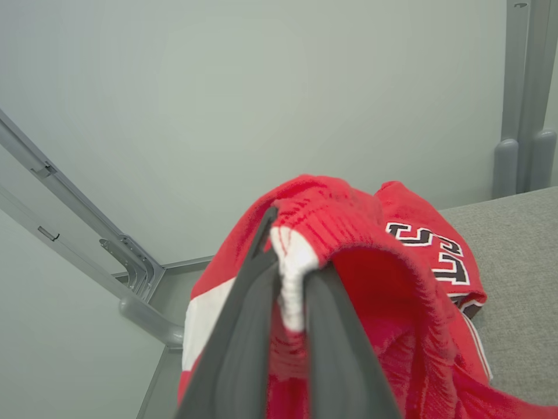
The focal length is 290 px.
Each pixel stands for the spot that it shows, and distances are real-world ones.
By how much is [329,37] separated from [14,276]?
2.044 ft

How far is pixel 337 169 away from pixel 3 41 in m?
0.700

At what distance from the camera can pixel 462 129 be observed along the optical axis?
0.499 meters

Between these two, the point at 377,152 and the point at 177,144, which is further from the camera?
the point at 177,144

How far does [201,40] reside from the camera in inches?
18.22

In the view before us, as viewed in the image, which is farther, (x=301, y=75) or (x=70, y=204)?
(x=70, y=204)

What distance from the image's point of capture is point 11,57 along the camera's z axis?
52.3cm

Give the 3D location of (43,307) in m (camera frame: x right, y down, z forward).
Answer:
(-0.390, 0.163, 0.460)

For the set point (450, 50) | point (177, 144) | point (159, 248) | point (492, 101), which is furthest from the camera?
point (159, 248)

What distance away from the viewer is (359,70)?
460mm

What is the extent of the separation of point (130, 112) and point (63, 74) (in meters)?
0.143

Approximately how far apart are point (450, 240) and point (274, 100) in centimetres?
39.5

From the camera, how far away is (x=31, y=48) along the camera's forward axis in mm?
507

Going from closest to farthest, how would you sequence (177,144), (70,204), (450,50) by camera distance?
(450,50) → (177,144) → (70,204)

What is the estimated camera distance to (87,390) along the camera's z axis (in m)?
0.498

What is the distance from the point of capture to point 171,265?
91.6 cm

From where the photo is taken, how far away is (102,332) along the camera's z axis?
542 mm

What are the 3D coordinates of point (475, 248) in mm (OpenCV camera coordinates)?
(188, 37, 267)

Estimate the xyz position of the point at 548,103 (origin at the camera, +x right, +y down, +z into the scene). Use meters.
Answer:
(0.450, -0.177, 0.447)

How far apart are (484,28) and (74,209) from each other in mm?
920

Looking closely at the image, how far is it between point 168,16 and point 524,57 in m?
0.566

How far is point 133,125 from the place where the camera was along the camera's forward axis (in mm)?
592

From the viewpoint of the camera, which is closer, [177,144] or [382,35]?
[382,35]
